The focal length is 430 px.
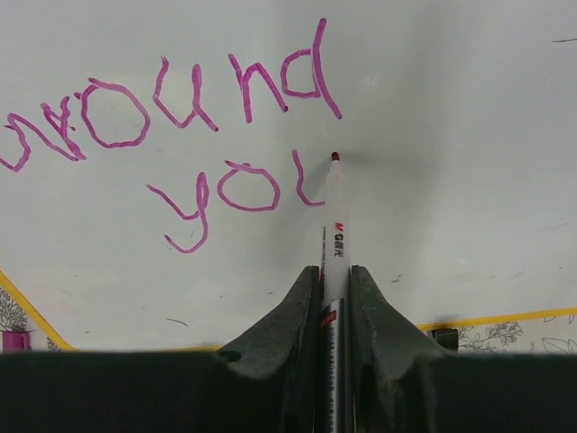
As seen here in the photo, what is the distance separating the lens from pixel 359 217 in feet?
0.676

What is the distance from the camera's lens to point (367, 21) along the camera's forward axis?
0.152 meters

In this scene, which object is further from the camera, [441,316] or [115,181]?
[441,316]

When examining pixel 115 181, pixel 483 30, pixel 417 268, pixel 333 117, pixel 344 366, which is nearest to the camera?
pixel 344 366

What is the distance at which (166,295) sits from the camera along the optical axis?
0.810ft

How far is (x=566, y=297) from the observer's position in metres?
0.239

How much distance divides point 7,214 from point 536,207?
0.830ft

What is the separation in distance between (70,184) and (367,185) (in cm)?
13.4

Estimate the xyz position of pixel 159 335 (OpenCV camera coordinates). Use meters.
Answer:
(-0.077, 0.072, 0.269)

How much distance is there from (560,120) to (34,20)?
20.5 centimetres

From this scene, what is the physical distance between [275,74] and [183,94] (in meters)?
0.037

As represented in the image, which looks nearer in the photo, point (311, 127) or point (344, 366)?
point (344, 366)

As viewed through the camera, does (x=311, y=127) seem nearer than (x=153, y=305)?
Yes

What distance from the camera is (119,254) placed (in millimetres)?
229

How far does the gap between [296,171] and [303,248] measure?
0.046 meters

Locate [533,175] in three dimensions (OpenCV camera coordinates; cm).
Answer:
(11.3, -1.9, 18.5)

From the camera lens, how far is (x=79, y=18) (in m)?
0.160

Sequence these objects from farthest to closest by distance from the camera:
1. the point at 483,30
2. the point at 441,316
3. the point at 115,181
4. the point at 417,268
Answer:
the point at 441,316 → the point at 417,268 → the point at 115,181 → the point at 483,30

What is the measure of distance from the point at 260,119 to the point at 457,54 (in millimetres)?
81

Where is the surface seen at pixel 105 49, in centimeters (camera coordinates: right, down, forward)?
(-6.6, -6.1, 16.6)

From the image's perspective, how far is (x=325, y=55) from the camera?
0.160 metres

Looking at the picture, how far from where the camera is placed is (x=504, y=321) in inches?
10.04

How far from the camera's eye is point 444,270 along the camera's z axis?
0.742 feet
